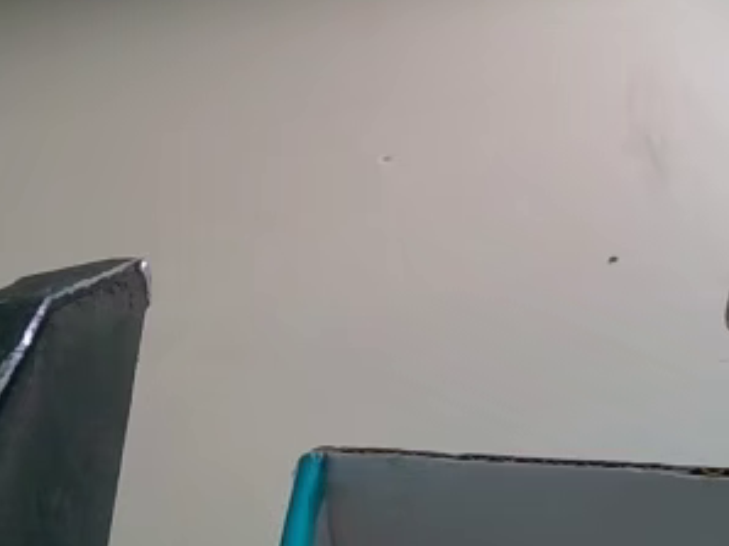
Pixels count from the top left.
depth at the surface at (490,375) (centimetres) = 25.2
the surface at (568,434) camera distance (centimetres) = 24.0
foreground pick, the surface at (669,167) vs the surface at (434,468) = surface at (434,468)
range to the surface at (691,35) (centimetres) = 34.0
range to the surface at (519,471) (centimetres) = 14.2
